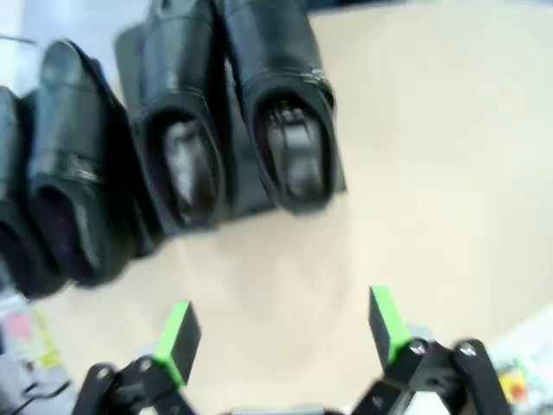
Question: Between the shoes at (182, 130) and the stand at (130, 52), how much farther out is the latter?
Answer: About 49 mm.

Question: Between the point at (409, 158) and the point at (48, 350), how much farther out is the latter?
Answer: About 747 mm.

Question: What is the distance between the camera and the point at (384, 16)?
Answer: About 390 mm.

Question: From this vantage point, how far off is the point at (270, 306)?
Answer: About 408 mm.

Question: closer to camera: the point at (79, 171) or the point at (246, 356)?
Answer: The point at (79, 171).

